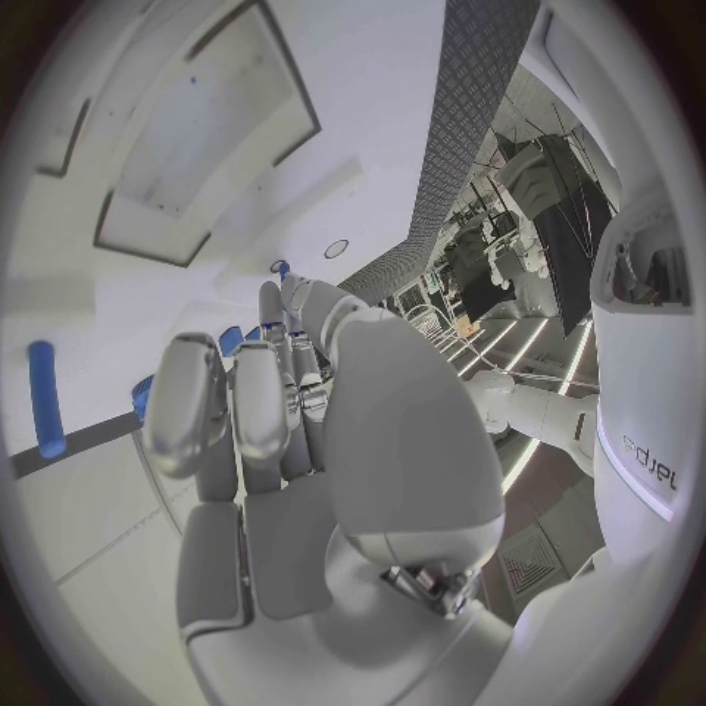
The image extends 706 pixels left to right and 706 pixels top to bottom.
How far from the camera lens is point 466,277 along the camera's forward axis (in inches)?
86.90

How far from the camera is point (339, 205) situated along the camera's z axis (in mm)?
114

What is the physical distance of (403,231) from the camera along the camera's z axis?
0.704 feet

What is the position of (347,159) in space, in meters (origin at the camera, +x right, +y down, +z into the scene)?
(0.001, -0.080, 0.084)

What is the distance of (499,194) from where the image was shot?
160.0 cm

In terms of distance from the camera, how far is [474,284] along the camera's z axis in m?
2.21

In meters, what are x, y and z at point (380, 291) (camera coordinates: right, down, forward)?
(0.083, -0.117, 0.469)

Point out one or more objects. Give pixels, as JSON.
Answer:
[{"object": "blue rod", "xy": [46, 399]}]

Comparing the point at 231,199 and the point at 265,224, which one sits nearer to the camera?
the point at 231,199

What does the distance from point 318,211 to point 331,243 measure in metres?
0.04

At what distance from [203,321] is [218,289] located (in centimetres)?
3.5

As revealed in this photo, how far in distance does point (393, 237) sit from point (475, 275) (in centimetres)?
265.3

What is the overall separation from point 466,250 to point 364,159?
6.490 feet

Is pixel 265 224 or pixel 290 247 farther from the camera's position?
pixel 290 247

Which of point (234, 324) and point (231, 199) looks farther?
point (234, 324)

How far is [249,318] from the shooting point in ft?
0.59

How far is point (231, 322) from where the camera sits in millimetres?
164

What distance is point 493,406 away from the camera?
372mm
